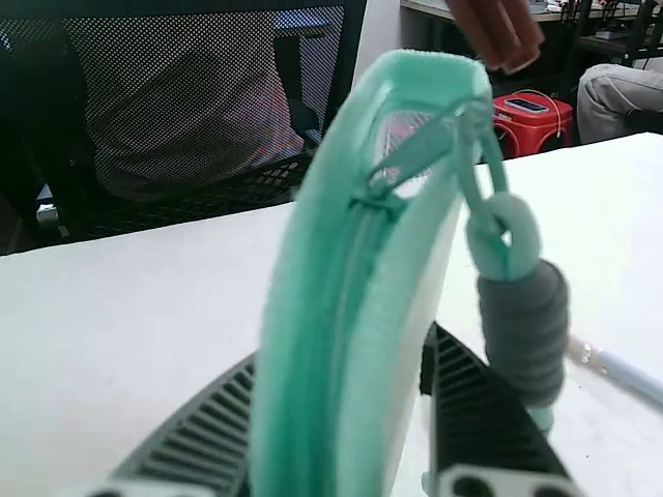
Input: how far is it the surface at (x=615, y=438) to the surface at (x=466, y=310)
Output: about 13.5 cm
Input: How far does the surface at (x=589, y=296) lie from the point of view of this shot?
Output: about 39.4 cm
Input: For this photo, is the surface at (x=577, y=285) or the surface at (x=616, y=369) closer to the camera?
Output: the surface at (x=616, y=369)
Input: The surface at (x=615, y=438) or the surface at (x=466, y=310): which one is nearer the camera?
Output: the surface at (x=615, y=438)
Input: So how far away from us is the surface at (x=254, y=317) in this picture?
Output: about 37.2 cm
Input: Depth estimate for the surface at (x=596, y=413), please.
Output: about 30.2 cm
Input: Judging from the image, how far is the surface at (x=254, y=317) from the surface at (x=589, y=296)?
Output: about 27.8 cm
